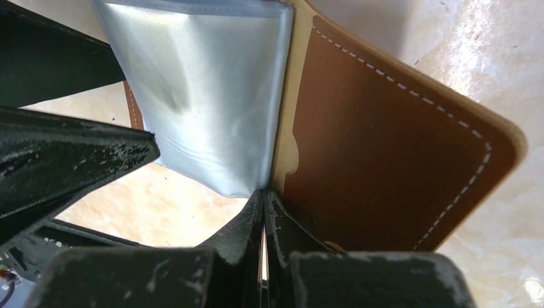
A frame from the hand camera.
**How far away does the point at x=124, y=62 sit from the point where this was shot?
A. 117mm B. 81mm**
A. 117mm

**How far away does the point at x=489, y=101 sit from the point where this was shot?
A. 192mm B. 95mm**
B. 95mm

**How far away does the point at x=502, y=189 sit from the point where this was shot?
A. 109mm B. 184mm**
A. 109mm

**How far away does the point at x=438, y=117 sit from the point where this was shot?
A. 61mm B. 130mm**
A. 61mm

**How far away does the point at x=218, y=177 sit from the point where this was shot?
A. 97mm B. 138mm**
B. 138mm

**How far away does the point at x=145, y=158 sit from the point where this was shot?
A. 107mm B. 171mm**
A. 107mm

